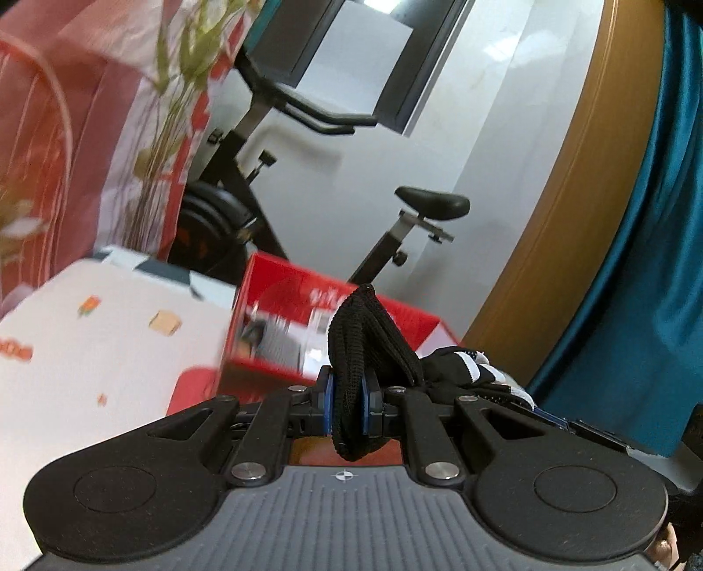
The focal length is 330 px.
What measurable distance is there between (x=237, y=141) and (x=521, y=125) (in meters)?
0.94

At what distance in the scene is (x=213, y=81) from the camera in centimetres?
60.7

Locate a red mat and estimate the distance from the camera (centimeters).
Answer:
(193, 391), 32.6 centimeters

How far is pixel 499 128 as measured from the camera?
1.04m

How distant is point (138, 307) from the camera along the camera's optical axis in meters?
0.40

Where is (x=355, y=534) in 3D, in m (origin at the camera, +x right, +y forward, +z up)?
(0.002, 0.044, -0.039)

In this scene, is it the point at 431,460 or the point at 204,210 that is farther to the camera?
the point at 204,210

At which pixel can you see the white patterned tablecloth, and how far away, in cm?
[88,352], 28.3 cm

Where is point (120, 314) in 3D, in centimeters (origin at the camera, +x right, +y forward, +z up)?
(-30.1, 36.4, -2.3)

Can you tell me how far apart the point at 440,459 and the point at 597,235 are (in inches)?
39.89

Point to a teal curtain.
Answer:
(637, 286)

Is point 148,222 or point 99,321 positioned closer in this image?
point 99,321

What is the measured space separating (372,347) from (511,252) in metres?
0.83

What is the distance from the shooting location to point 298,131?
3.630 feet

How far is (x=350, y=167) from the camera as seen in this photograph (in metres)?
1.19

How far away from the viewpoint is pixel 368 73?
1156mm

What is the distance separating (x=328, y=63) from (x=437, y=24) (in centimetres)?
56.5

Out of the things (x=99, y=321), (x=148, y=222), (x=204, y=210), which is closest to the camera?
(x=99, y=321)

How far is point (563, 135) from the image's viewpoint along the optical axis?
69.3 centimetres

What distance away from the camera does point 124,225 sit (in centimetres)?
53.1
